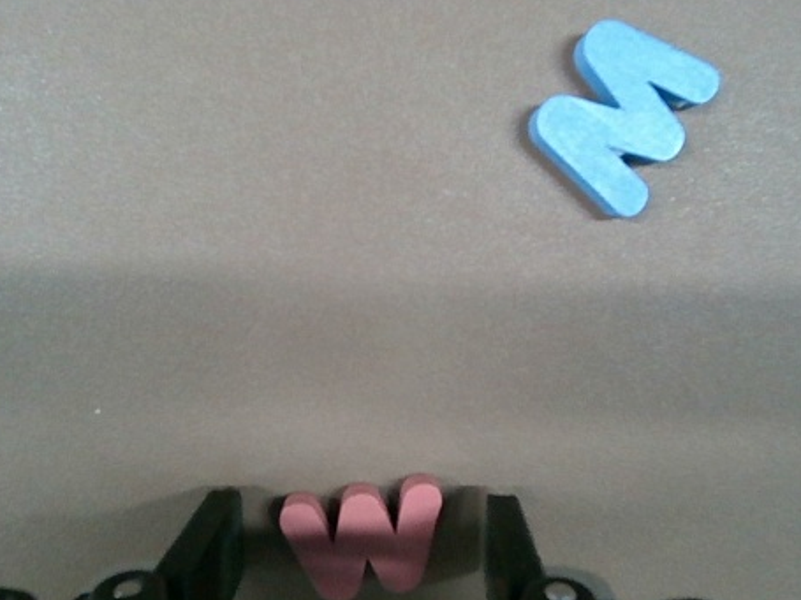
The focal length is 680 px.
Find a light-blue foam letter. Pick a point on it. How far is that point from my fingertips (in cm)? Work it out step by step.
Where the fingertips would meet: pixel (362, 547), depth ≈ 16.4 cm
Light-blue foam letter: pixel (643, 78), depth ≈ 14.8 cm
Ahead = object depth − fingertip depth = 14.8 − 16.4 = -1.6 cm
Right of the fingertips ≈ 6.2 cm
Down from the fingertips ≈ -10.8 cm
Distance = √(ahead² + right² + down²) = √((-1.6)² + 6.2² + (-10.8)²) = 12.6 cm
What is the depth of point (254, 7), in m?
0.147
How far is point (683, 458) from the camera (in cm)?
16.3
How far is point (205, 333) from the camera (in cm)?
15.2
